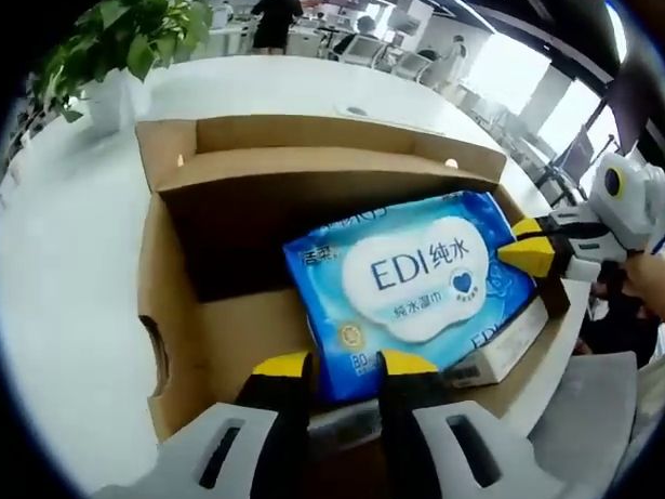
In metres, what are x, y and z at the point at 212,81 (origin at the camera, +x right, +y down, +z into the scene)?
(-0.296, -0.401, 0.382)

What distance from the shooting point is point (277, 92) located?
382mm

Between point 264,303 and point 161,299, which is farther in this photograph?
point 264,303

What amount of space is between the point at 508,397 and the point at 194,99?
581 millimetres

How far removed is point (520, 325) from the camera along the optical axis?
0.128 m

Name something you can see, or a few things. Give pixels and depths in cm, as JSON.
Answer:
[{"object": "shoe box", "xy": [224, 318], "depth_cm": 14.4}, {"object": "blue wipes pack", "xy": [408, 281], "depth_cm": 13.1}]

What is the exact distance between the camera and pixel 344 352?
112mm

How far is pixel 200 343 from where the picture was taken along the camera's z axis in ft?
0.376

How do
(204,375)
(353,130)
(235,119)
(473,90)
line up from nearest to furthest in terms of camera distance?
(204,375) < (235,119) < (353,130) < (473,90)

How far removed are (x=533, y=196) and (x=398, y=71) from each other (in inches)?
111.53

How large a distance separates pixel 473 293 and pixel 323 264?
0.102 m

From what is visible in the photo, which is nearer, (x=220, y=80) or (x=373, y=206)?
(x=373, y=206)

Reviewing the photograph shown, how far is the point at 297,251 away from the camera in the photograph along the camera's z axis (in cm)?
13.8

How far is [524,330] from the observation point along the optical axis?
12.5cm

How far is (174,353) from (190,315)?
43 millimetres

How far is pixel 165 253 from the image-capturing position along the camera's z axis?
8.9 cm

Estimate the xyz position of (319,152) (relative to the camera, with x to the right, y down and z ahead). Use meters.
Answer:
(-0.014, -0.101, 0.223)

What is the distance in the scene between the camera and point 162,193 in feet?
0.287
